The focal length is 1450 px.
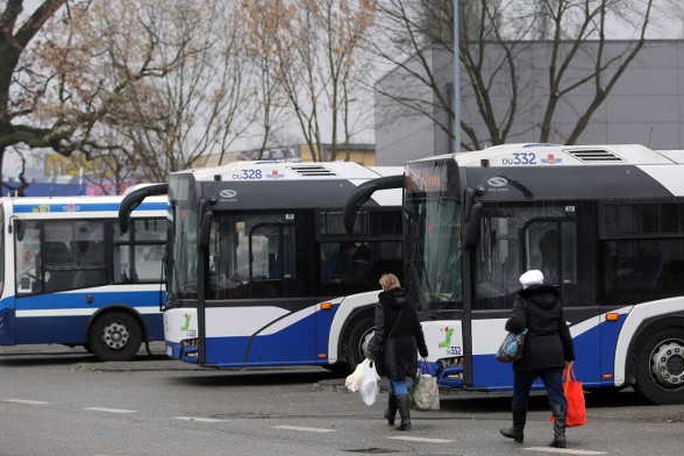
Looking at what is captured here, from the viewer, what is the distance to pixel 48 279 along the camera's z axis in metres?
23.0

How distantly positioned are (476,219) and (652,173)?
242cm

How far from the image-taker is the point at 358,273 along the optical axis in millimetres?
19176

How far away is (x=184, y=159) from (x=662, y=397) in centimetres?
2458

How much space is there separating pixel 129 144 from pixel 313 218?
24.5 m

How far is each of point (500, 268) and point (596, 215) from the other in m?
1.29

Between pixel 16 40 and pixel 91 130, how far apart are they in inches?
128

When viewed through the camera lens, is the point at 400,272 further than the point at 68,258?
No

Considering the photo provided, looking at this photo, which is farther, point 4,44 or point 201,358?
point 4,44

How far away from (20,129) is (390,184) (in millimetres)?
26227

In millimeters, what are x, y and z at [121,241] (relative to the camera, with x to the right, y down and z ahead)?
(-3545, 215, 23237)

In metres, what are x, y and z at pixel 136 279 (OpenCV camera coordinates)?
(-3.29, 0.83, 23.18)

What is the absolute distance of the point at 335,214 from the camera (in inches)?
757

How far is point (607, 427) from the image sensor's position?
1389cm

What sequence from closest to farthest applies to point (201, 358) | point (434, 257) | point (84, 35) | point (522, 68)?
point (434, 257)
point (201, 358)
point (84, 35)
point (522, 68)

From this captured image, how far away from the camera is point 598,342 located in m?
15.5

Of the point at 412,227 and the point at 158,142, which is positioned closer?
the point at 412,227

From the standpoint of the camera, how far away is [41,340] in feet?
74.5

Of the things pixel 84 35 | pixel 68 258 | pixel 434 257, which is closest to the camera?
pixel 434 257

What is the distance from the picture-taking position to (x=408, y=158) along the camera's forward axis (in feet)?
159

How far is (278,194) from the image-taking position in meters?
19.0

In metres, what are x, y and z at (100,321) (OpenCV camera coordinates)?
(-3.84, 1.49, 23.01)

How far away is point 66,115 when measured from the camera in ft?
126
